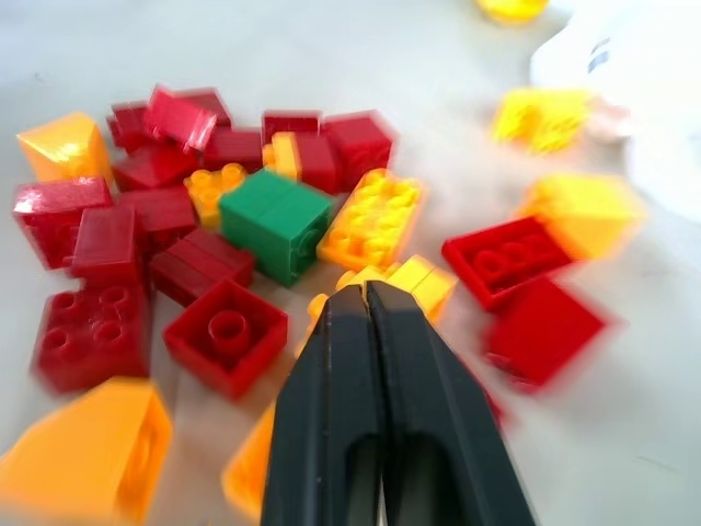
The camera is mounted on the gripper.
- Find the distance between the point at [52, 454] and the camera. A rough figure will do.
- Maybe 10 centimetres.
- Determine the distance from the green block near [276, 224] to the point at [149, 139]. A rough figure will do.
- Around 10 centimetres.
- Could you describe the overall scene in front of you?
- I see a pale surface with many toy building blocks scattered across it, mostly red and yellow-orange, with some green among them. My dark gripper fingers reach in from the bottom of the view. A blurry white object sits at the upper right.
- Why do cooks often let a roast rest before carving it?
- Resting helps the meat keep more of its juices when it is cut.
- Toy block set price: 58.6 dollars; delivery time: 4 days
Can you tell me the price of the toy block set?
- The toy block set costs 58.6 dollars.
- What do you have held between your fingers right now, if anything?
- Nothing that I can see.
